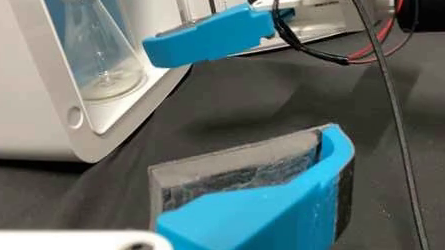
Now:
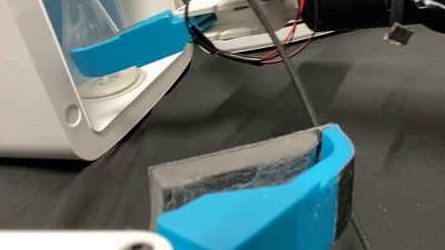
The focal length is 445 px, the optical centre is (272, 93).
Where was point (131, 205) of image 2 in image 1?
[133, 207]
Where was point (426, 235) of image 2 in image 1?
[432, 239]
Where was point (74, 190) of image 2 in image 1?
[75, 192]
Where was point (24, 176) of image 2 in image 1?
[25, 178]
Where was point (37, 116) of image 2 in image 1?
[38, 117]
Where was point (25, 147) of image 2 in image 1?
[26, 148]
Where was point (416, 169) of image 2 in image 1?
[421, 172]
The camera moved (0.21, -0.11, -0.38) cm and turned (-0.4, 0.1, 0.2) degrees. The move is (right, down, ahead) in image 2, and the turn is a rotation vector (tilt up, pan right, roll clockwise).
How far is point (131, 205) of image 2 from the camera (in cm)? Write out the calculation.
Match in image 1: (133, 207)
Lens distortion: small
With the camera's turn undone = (133, 207) rotated by (0.4, -0.1, -0.2) degrees = (133, 204)
Shift in x = 133 - 131 = 2 px, too small to triangulate
Depth by eye ~ 35.1 cm
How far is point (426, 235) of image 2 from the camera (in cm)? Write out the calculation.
Match in image 1: (432, 239)
Lens distortion: small
With the camera's turn undone = (432, 239) rotated by (0.4, -0.1, -0.2) degrees = (431, 235)
Shift in x = 431 - 426 = 5 px, too small to triangulate
Depth by eye ~ 28.6 cm
